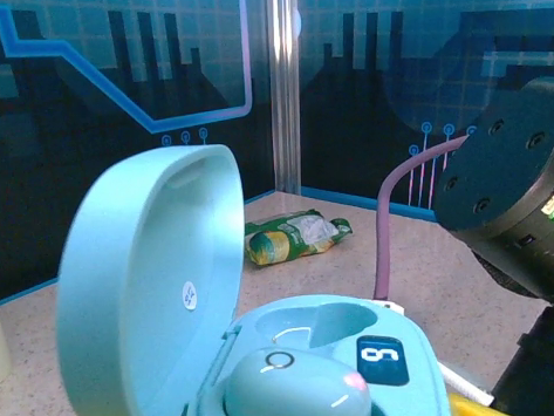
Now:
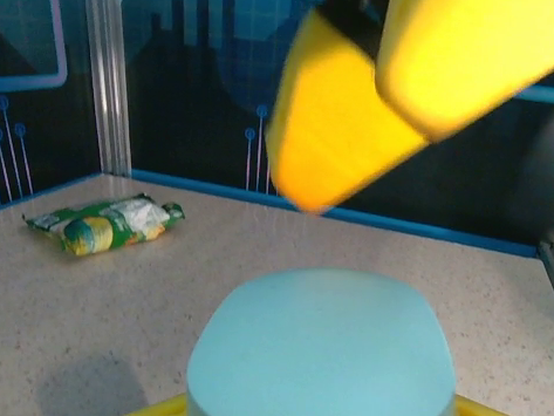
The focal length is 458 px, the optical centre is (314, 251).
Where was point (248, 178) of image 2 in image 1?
[411, 194]
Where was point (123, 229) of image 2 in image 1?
[298, 242]
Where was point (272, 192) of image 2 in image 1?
[434, 208]
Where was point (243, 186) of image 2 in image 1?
[405, 202]
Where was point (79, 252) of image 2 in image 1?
[261, 262]
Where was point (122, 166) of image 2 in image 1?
[293, 185]
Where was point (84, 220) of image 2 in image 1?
[265, 234]
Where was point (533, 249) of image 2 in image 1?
out of view
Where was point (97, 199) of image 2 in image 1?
[274, 215]
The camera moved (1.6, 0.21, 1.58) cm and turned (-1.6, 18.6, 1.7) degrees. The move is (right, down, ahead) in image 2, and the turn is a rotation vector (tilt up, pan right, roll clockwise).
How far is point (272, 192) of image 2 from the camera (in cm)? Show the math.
Same point in image 1: (434, 208)
Lens distortion: small
With the camera's turn undone = (434, 208) rotated by (1.6, -18.6, -1.7) degrees = (281, 195)
Disparity in x = 281 - 272 = 9 px, too small to triangulate
Estimated depth ≈ 77.9 cm
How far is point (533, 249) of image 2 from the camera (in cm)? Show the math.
Same point in image 1: out of view, so can't triangulate
Estimated depth ≈ 68.3 cm
